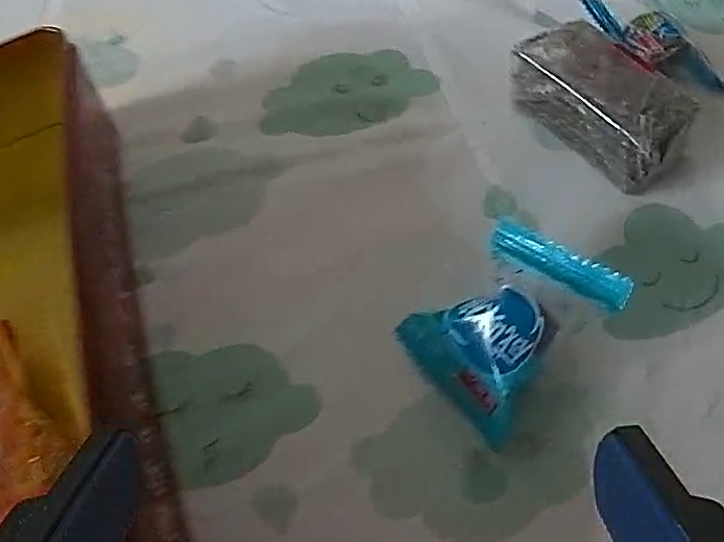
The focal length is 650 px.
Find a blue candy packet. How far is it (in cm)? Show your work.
Position in the image: (479, 352)
Edges: (442, 393), (568, 250)
Span in the image = √((568 − 442)² + (393 − 250)²) = 191 px
Actual span ≈ 5.2 cm
Depth = focal length × actual span / span in the image = 650 × 5.2 / 191 = 17.7 cm
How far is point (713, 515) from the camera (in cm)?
7.9
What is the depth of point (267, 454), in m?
0.170
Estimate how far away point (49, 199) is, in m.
0.223
